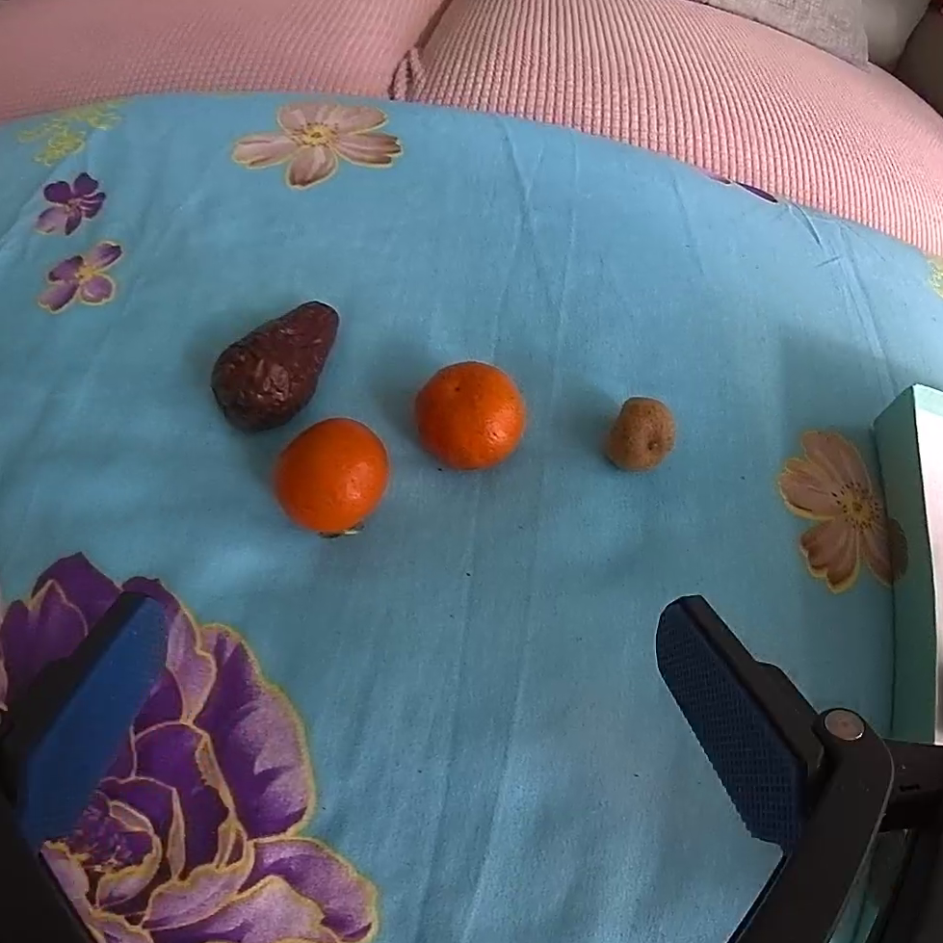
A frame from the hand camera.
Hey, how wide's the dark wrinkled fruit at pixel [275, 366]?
3.2 centimetres.
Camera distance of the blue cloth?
25.4 centimetres.
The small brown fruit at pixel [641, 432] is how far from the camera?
18.9 centimetres.
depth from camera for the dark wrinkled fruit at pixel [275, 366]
19.0 centimetres.
